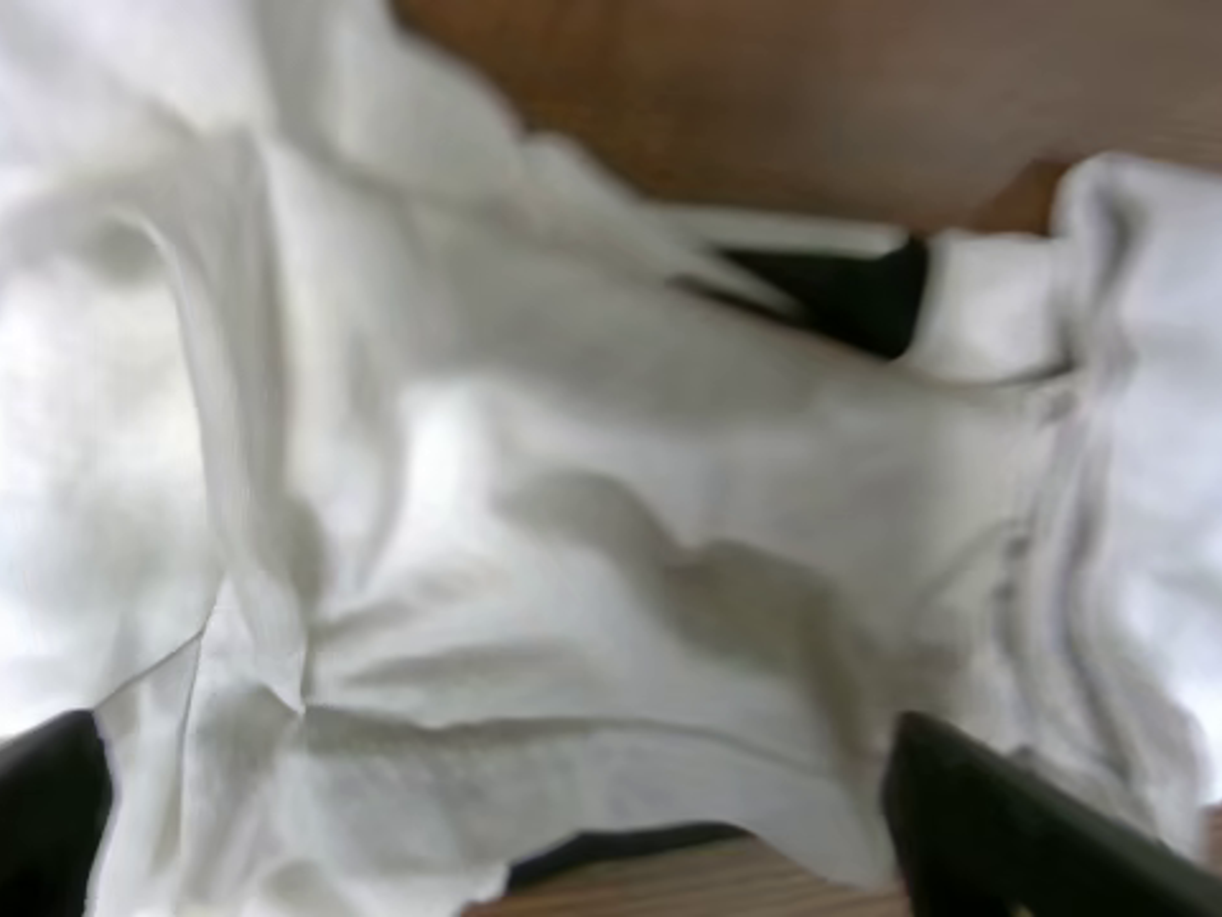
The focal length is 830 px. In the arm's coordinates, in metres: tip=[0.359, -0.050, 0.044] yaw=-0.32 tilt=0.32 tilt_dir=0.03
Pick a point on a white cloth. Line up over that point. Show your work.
White cloth: at (492, 556)
Spot straight below the gripper: (410, 570)
Gap right in the image ≈ 0.013 m
Gap up in the image ≈ 0.001 m
Image right, in the arm's axes = (cos(yaw), sin(yaw)) = (cos(-0.32), sin(-0.32)) = (0.949, -0.315)
Image up, in the arm's axes = (-sin(yaw), cos(yaw)) = (0.315, 0.949)
Move = gap right * image right + gap up * image up = 0.013 * (0.949, -0.315) + 0.001 * (0.315, 0.949) = (0.013, -0.003) m
New position = tip + move = (0.359, -0.050) + (0.013, -0.003) = (0.372, -0.053) m
Length of the move = sqrt(0.013^2 + (-0.003)^2) = 0.013 m
Lined up already (within 0.02 m)? 0.013 < 0.02, so yes
